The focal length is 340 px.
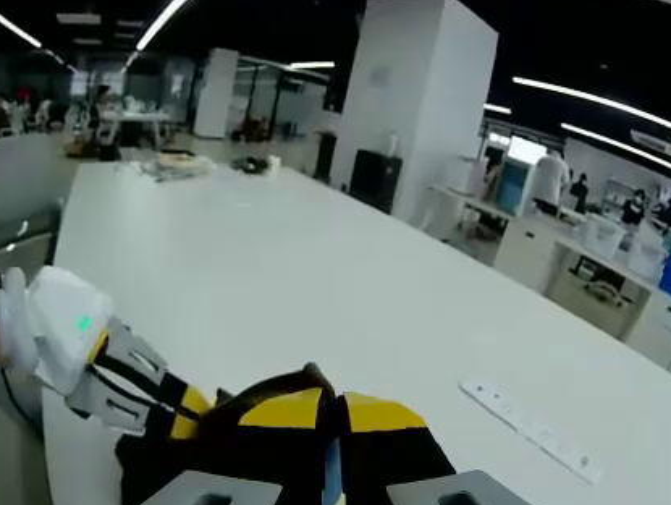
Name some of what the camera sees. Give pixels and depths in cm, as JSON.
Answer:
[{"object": "garment", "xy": [286, 445], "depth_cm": 7.5}, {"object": "white strip", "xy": [531, 431], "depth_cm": 41.4}]

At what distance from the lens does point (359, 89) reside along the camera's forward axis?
10.469 ft

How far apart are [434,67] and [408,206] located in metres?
1.285

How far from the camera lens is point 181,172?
52.31 inches

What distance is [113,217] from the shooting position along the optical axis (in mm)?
817

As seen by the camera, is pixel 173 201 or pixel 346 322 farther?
pixel 173 201

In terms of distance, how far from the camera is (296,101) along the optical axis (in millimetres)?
6181

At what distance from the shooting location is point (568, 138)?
5075 mm

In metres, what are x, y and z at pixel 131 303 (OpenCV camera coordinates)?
(-0.353, 0.091, 0.516)

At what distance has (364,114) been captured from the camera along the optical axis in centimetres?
318.1

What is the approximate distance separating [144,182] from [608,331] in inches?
153.81

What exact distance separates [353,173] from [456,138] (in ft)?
3.621

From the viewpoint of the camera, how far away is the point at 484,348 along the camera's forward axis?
0.617m

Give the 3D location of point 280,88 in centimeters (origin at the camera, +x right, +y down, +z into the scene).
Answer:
(-105.4, -313.8, 597.9)

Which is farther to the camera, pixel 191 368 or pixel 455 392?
pixel 455 392

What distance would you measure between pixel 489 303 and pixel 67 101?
7.440 meters

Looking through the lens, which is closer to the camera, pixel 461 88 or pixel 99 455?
pixel 99 455

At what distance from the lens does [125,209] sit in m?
0.888
